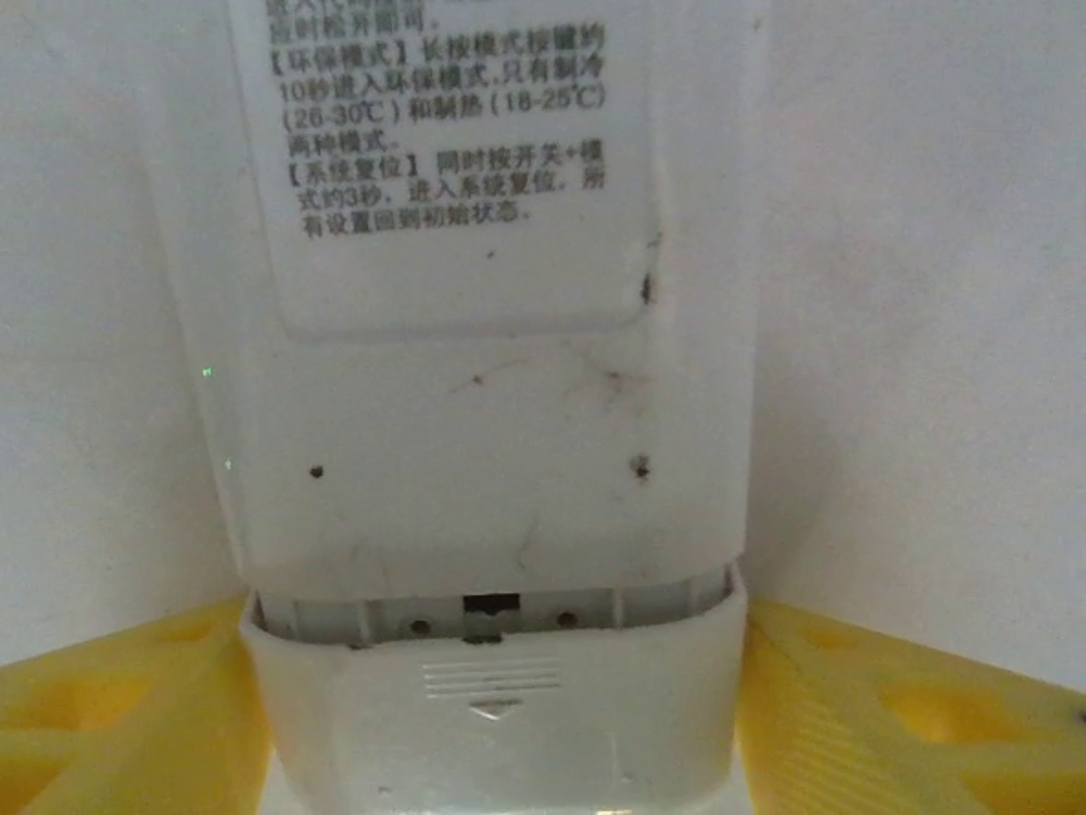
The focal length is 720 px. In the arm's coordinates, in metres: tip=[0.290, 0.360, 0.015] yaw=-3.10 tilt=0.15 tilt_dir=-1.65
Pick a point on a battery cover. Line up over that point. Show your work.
Battery cover: pixel (486, 698)
Spot straight below the gripper: (506, 632)
Offset right in the picture ≈ -0.003 m
Offset up in the picture ≈ 0.007 m (as if seen from straight overhead; perspective puts the point's pixel below the landing spot)
Picture right, in the arm's axes = (cos(yaw), sin(yaw)) = (cos(-3.10), sin(-3.10)) = (-0.999, -0.042)
Picture up, in the arm's axes = (-sin(yaw), cos(yaw)) = (0.042, -0.999)
Move = offset right * picture right + offset up * picture up = -0.003 * (-0.999, -0.042) + 0.007 * (0.042, -0.999) = (0.003, -0.007) m
New position = tip + move = (0.290, 0.360) + (0.003, -0.007) = (0.293, 0.353) m
Distance to move = sqrt(0.003^2 + (-0.007)^2) = 0.008 m
Lined up to begin with (within 0.02 m)? 0.008 < 0.02, so yes
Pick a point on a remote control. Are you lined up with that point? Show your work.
Remote control: pixel (491, 394)
Spot straight below the gripper: (506, 632)
Offset right in the picture ≈ -0.001 m
Offset up in the picture ≈ 0.040 m
Picture right, in the arm's axes = (cos(yaw), sin(yaw)) = (cos(-3.10), sin(-3.10)) = (-0.999, -0.042)
Picture up, in the arm's axes = (-sin(yaw), cos(yaw)) = (0.042, -0.999)
Move = offset right * picture right + offset up * picture up = -0.001 * (-0.999, -0.042) + 0.040 * (0.042, -0.999) = (0.003, -0.040) m
New position = tip + move = (0.290, 0.360) + (0.003, -0.040) = (0.293, 0.320) m
Distance to move = sqrt(0.003^2 + (-0.040)^2) = 0.040 m
Lined up (within 0.02 m)? 0.040 >= 0.02, so no
